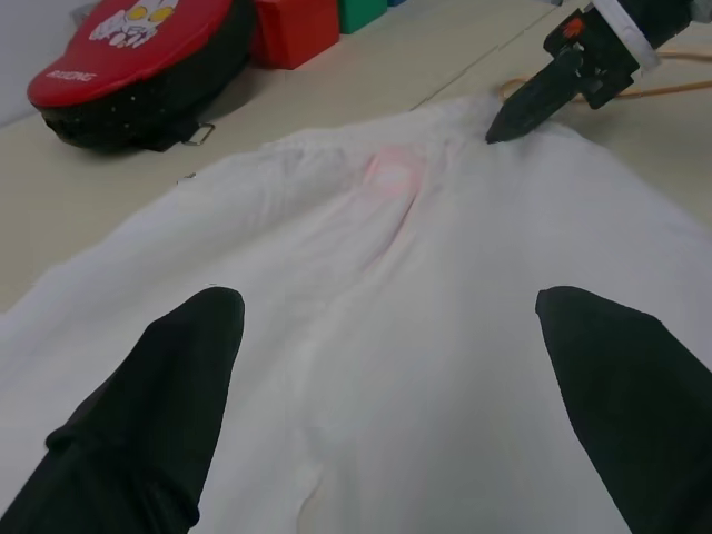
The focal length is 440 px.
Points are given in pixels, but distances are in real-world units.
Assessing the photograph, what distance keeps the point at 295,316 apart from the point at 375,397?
63 millimetres

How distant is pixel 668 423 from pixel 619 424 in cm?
1.1

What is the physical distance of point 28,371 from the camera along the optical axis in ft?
0.787

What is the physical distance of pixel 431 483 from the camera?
176 mm

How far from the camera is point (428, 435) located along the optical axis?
19.0cm

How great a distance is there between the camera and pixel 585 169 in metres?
0.294

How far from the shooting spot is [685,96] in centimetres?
37.4

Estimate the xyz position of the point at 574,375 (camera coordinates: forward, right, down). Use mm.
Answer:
(85, 43, 21)

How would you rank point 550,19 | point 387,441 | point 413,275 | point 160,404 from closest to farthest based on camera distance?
point 160,404 < point 387,441 < point 413,275 < point 550,19

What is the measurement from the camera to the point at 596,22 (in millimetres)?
268

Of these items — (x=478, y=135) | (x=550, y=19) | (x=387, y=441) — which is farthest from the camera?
(x=550, y=19)

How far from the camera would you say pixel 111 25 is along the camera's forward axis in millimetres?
402

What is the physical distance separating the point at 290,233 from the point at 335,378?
109 millimetres

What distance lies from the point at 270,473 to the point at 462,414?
0.285 feet

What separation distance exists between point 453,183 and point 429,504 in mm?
202

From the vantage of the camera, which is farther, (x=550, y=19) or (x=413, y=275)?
(x=550, y=19)

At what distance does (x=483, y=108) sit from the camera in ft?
1.190

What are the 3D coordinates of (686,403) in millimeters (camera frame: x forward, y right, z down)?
(61, 46, 19)

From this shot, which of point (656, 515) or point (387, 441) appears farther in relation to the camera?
point (387, 441)

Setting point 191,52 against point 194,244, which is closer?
point 194,244

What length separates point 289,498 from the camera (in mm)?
178

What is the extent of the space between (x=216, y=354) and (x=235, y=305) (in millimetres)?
17

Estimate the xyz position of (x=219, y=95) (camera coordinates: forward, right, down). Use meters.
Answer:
(0.477, -0.149, -0.190)
